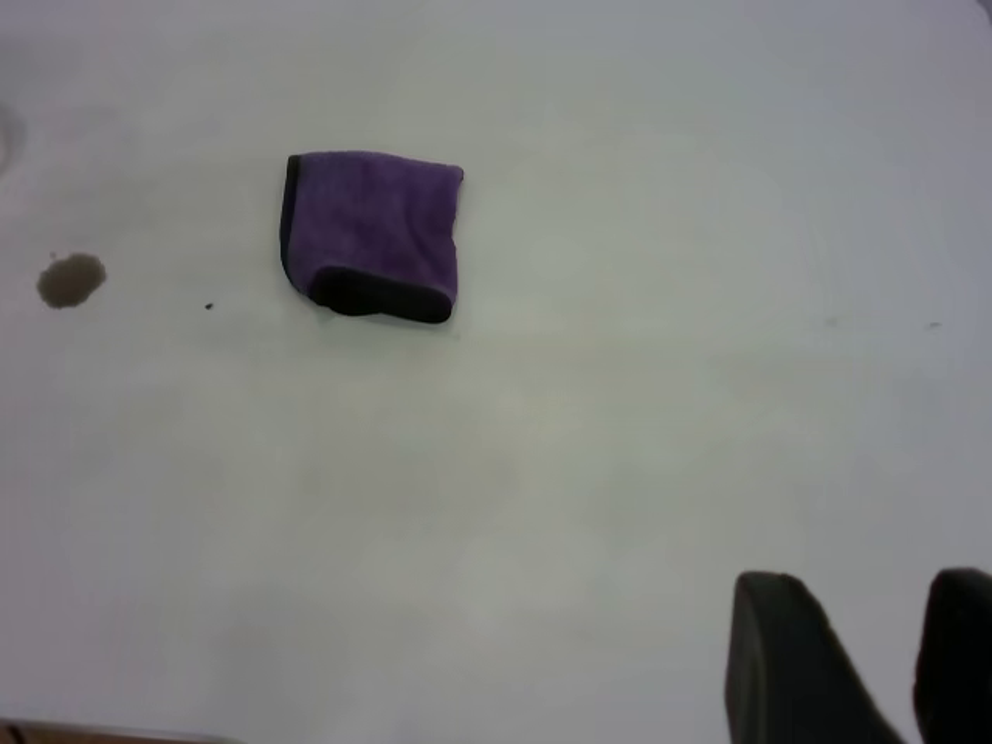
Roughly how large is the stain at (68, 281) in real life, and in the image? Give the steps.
True size ≈ 4.0 cm
Edges: (46, 304), (94, 257)
Size in pixels = sqrt((94 - 46)^2 + (304 - 257)^2) = 67 px
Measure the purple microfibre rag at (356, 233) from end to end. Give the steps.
True size ≈ 10.8 cm
Edges: (280, 226), (453, 242)
Size in pixels = sqrt((453 - 280)^2 + (242 - 226)^2) = 174 px
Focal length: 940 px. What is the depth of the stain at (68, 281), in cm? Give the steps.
Distance = focal length * true size / size in pixels = 940 * 4.0 / 67 = 56.1 cm
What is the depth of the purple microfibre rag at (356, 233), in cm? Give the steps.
Distance = focal length * true size / size in pixels = 940 * 10.8 / 174 = 58.3 cm
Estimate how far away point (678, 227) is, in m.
0.596
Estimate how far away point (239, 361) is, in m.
0.547
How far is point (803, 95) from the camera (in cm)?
65.3
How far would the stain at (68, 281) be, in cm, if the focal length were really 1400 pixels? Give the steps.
Distance = focal length * true size / size in pixels = 1400 * 4.0 / 67 = 83.6 cm
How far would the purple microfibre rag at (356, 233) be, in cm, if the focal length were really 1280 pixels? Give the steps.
Distance = focal length * true size / size in pixels = 1280 * 10.8 / 174 = 79.4 cm
